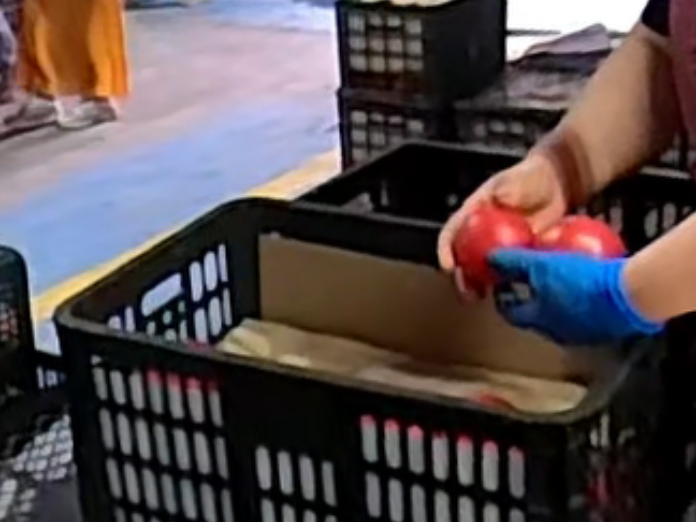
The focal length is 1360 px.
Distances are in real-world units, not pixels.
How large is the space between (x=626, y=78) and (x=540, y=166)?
0.146 meters

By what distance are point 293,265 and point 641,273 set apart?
1.533 ft

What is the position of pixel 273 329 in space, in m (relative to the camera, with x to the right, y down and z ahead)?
(-0.076, 0.070, 1.395)

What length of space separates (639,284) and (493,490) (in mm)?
188

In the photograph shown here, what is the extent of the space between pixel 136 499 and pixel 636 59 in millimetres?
609

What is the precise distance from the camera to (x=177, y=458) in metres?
1.169

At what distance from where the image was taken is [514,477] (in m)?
1.009

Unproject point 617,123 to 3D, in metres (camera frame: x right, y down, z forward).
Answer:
(0.248, -0.127, 1.263)

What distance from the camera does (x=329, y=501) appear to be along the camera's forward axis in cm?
110.6

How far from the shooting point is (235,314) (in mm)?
1398

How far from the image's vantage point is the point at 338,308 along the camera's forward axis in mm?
1409

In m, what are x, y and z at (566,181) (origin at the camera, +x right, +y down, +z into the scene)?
(0.191, -0.071, 1.206)

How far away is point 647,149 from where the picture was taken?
1.272m

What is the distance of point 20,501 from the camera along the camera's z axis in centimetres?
139.0

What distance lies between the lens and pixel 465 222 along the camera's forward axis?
1.147 metres

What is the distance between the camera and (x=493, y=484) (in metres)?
1.021

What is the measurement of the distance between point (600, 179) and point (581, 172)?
0.113ft
